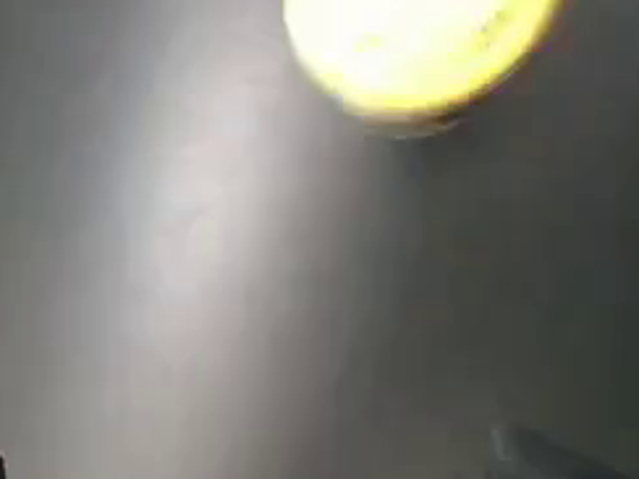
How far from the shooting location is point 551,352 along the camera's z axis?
27.8 centimetres

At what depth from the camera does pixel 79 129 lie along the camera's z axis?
0.935ft

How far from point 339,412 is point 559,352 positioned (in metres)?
0.070

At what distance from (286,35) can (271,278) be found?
78 millimetres

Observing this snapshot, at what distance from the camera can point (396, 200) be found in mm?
279

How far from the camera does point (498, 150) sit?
27.6 cm

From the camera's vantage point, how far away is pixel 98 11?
0.283 m

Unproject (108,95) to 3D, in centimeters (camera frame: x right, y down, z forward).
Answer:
(-7.1, -4.9, 28.4)

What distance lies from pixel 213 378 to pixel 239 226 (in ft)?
0.172

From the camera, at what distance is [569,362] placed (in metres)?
0.278

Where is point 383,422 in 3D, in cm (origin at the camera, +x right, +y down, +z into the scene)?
(2.0, 6.0, 28.3)

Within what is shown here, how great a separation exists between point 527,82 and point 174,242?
0.120 m

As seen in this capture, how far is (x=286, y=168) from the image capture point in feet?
0.921

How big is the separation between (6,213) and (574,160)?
0.186 metres

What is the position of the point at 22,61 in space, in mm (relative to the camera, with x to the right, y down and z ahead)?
(-102, -62, 285)

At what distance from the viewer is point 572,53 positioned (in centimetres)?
27.3

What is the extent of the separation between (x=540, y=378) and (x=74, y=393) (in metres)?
0.155

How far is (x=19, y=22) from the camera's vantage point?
28.5cm
